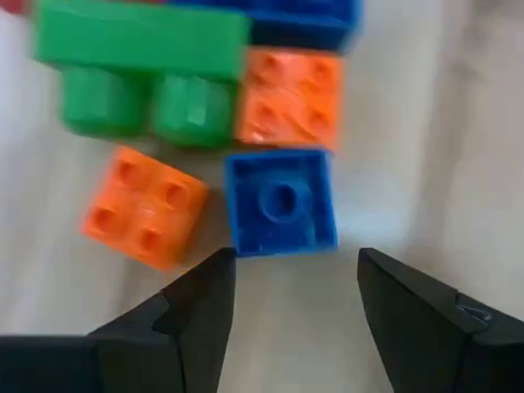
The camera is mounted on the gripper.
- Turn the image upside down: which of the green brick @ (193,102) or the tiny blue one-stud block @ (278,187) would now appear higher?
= the tiny blue one-stud block
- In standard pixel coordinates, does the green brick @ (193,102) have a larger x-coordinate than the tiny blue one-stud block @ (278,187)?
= no
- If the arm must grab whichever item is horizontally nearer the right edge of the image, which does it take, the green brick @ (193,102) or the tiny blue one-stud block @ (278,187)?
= the tiny blue one-stud block
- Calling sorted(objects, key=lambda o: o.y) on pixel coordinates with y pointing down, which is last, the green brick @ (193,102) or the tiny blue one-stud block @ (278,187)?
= the tiny blue one-stud block
